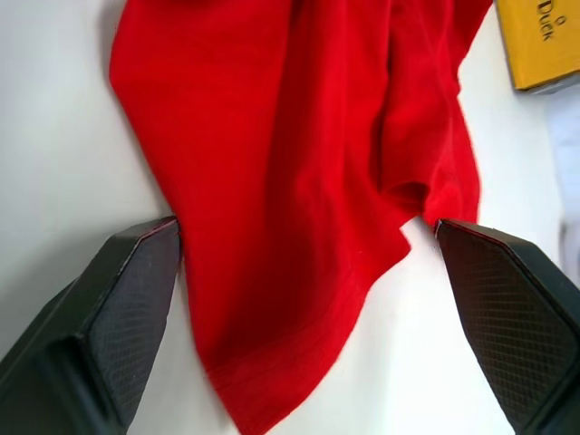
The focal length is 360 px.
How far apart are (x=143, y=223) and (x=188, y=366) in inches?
1.52

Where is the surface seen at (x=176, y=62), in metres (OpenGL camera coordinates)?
(-0.031, 0.041, -0.095)

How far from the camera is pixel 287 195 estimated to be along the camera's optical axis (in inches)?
4.26

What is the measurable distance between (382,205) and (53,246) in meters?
0.121

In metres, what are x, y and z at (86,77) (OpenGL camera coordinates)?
(-0.049, 0.033, -0.083)

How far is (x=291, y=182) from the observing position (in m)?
0.108

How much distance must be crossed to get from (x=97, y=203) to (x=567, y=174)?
2.001 ft

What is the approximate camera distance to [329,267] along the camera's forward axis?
10.4 centimetres

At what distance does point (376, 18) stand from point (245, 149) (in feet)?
0.309

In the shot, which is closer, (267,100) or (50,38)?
(50,38)

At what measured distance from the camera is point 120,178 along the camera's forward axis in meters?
0.086

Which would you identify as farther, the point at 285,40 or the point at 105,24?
the point at 285,40

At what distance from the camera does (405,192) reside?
0.527ft

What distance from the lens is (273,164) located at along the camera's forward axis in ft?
0.370

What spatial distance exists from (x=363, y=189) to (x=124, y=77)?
95 mm

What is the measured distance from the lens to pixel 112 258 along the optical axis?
6.6 centimetres

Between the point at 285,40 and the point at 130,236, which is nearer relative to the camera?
the point at 130,236

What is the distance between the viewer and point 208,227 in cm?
9.8

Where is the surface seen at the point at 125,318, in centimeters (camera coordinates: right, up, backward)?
(-3.0, -1.9, -6.5)

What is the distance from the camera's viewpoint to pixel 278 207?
0.108 metres

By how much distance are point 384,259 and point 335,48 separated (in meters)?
0.083
